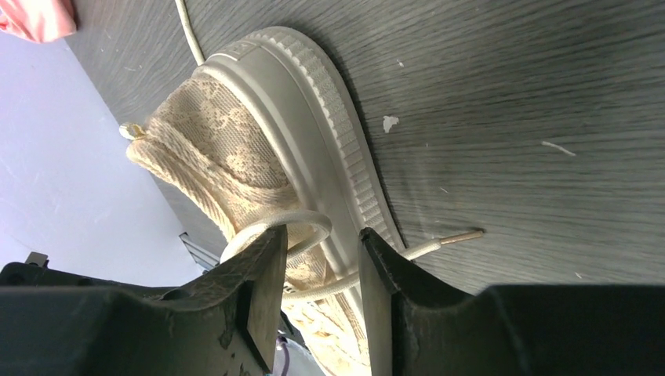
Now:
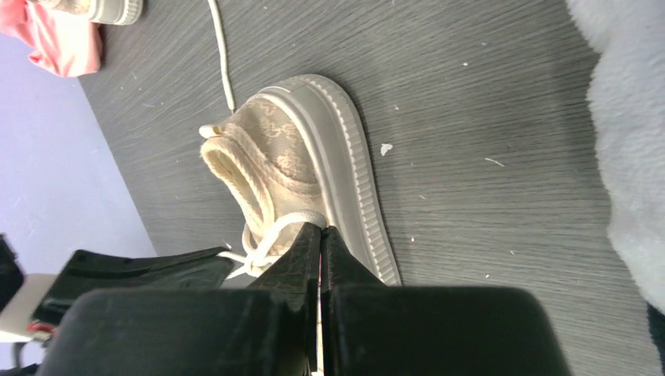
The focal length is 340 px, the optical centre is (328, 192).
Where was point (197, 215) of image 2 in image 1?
hidden
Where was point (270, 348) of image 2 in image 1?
on the gripper
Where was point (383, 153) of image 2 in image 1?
[387, 128]
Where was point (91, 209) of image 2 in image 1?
[109, 179]
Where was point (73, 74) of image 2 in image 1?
[48, 39]
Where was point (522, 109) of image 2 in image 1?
[620, 59]
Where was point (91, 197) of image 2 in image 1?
[107, 167]
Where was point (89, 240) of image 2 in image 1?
[115, 210]
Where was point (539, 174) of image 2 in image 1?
[639, 171]
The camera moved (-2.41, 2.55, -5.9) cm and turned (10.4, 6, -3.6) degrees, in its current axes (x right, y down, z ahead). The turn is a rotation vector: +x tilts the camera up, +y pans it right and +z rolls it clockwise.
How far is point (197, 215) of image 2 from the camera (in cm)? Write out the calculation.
In image 1: hidden, so can't triangulate
Depth by eye ≈ 45.4 cm
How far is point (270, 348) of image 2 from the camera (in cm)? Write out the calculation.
In image 1: it moves with the camera, so can't triangulate
Depth by eye ≈ 3.7 cm
